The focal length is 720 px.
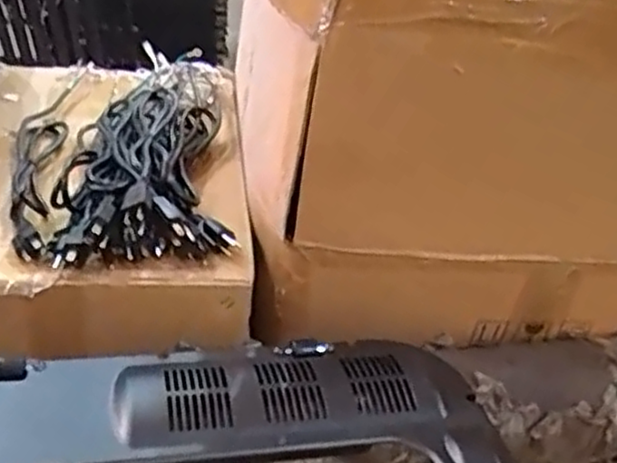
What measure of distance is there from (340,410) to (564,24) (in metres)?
0.341

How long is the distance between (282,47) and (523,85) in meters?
0.219

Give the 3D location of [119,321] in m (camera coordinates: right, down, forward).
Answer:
(-0.168, 0.080, 0.633)

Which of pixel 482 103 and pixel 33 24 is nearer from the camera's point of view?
pixel 482 103

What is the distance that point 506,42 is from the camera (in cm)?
57.9

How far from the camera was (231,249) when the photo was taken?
0.671m

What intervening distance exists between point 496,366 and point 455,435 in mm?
173

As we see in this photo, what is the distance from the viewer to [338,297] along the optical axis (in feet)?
2.294

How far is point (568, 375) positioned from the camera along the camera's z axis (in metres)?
0.675

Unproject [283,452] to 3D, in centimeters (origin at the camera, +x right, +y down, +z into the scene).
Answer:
(-1.8, 15.8, 51.6)

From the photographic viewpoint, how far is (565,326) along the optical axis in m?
0.756

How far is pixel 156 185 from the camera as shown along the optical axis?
68.7 centimetres

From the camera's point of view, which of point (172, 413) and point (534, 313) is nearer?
point (172, 413)

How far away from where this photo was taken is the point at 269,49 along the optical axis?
0.716m

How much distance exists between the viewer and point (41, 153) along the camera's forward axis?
843 millimetres

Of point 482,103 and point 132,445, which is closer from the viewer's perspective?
point 132,445

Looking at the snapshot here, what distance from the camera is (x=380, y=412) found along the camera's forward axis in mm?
556

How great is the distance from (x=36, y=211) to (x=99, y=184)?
7.4cm

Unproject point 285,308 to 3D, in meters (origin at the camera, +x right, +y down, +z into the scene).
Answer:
(-0.023, 0.076, 0.713)

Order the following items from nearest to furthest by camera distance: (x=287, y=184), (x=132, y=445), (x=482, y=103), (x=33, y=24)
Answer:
(x=132, y=445), (x=482, y=103), (x=287, y=184), (x=33, y=24)

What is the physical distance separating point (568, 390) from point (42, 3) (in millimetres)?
2084

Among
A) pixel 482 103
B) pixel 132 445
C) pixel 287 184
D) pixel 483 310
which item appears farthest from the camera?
pixel 483 310

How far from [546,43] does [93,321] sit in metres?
0.441
